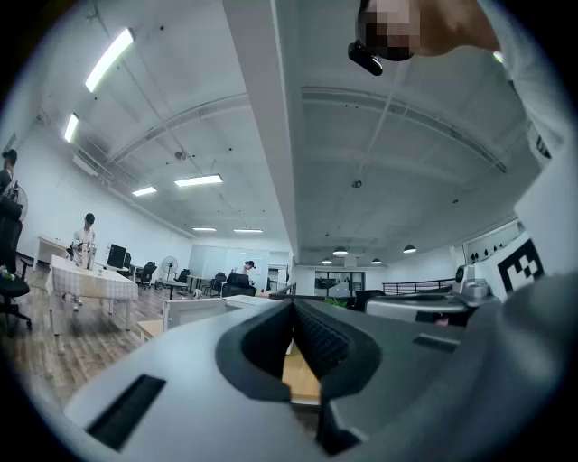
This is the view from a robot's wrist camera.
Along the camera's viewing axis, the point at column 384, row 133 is 1.44 meters out.
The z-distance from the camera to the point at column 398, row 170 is 1.89 meters.
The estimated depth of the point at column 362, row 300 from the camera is 1.01 meters.
